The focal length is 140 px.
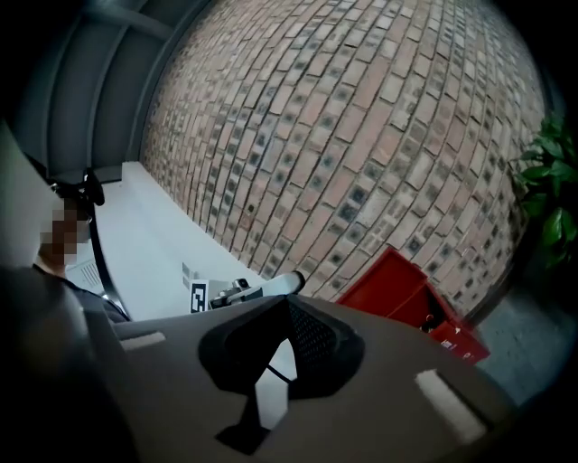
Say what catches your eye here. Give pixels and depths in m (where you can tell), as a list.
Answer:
- brick wall (361, 136): 0.319 m
- fire extinguisher box (411, 298)

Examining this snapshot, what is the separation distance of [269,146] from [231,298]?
0.461 meters

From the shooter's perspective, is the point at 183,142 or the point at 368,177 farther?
the point at 183,142

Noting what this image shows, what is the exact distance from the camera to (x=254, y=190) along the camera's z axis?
494 millimetres

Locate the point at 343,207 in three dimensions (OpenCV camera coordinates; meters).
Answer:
(0.174, -0.066, 0.396)

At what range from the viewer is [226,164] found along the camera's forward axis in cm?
50.8

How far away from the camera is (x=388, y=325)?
54mm

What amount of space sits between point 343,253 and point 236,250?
1.544 feet

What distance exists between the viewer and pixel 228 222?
1.923 feet

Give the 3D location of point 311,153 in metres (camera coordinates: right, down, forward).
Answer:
(0.075, -0.234, 0.387)

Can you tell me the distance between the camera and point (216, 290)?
0.597ft

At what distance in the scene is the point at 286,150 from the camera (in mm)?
410

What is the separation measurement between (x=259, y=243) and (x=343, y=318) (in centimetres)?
50.6

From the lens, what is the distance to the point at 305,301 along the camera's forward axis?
0.317ft

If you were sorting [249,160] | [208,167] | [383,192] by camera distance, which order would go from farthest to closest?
[208,167] > [249,160] > [383,192]

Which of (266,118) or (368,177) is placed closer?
(368,177)

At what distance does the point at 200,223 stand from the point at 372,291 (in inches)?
33.87

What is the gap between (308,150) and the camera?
387 millimetres
